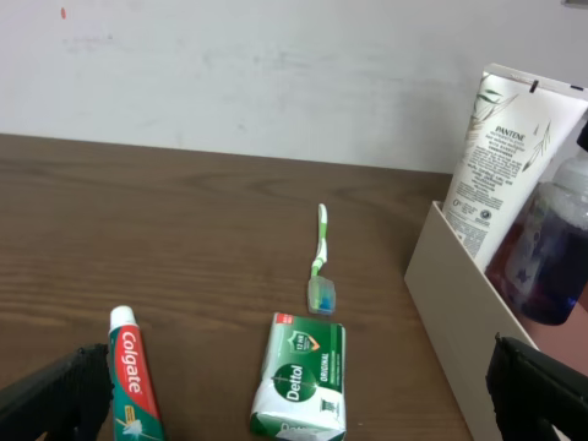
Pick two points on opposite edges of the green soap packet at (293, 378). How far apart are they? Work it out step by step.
Physical size ≈ 5.3 cm
Opposite edges: (261, 372), (343, 388)
Size in the image = √((343 − 261)² + (388 − 372)²) = 84 px
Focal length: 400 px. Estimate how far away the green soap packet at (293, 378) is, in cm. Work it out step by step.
Distance from the camera = focal length × physical size ÷ size in the image = 400 × 5.3 ÷ 84 = 25.2 cm
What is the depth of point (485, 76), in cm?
30.0
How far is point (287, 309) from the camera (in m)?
0.348
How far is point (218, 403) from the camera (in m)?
0.263
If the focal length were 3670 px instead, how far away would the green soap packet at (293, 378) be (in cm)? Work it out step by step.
Distance from the camera = focal length × physical size ÷ size in the image = 3670 × 5.3 ÷ 84 = 231.6 cm
